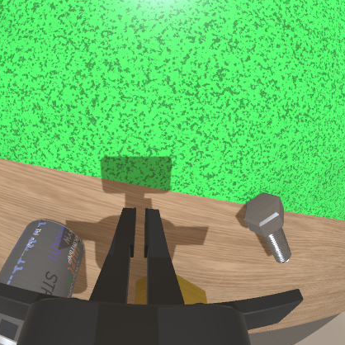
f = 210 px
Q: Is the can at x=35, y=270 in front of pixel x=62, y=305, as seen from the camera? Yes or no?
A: No
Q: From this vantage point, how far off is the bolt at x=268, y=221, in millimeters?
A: 153mm
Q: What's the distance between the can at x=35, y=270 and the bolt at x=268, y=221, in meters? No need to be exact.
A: 0.18m
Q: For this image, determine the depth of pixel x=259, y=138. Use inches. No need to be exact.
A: 6in
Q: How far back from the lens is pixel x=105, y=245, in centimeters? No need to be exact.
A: 19cm
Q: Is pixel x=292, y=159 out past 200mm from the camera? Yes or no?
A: No
